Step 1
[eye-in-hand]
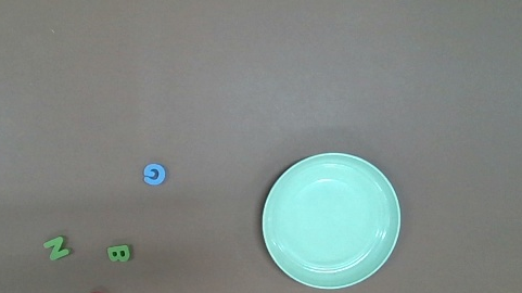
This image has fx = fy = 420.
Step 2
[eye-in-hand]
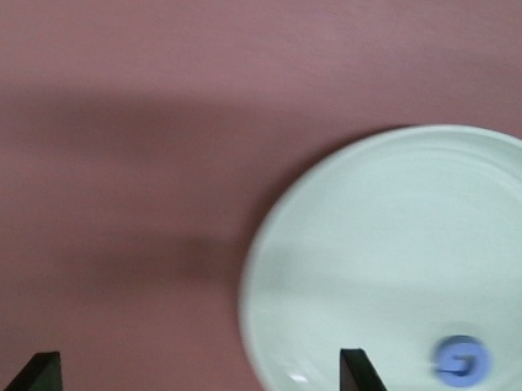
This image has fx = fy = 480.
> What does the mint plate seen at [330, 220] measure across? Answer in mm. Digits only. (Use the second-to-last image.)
200
